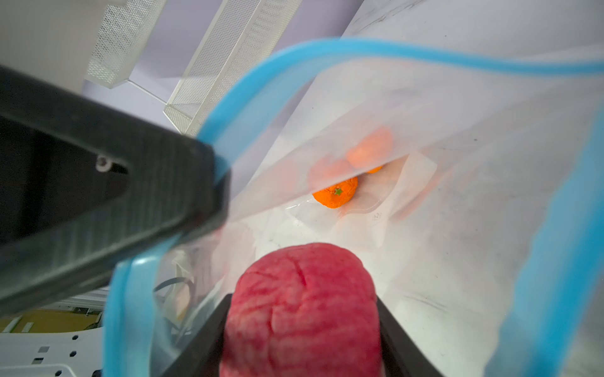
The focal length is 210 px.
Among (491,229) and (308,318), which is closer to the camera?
(308,318)

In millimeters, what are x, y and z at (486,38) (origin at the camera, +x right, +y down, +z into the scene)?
(208, -149, 233)

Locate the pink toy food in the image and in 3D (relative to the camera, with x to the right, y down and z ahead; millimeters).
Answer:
(304, 329), at (2, 40, 62)

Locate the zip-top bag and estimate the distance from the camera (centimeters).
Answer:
(474,195), 18.3 centimeters

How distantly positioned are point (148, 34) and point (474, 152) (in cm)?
50.7

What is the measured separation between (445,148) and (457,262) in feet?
0.35

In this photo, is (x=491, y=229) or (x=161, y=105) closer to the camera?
(x=491, y=229)

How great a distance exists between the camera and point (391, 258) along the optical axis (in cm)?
21.3

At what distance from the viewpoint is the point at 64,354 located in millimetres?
260

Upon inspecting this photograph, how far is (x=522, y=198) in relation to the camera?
160 mm

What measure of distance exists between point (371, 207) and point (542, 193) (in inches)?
5.37

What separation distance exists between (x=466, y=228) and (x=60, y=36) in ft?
0.88

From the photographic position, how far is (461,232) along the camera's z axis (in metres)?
0.18

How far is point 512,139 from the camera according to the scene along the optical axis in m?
0.18

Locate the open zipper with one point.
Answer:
(392,52)

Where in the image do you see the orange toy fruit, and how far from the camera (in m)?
(337, 193), 0.271 m

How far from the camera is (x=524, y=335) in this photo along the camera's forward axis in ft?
0.44

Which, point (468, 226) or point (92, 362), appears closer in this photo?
point (468, 226)

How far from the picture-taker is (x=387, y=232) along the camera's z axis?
227 mm

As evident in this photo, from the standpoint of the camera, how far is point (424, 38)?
301 millimetres

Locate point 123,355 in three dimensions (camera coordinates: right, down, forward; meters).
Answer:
(-0.052, 0.048, 0.063)
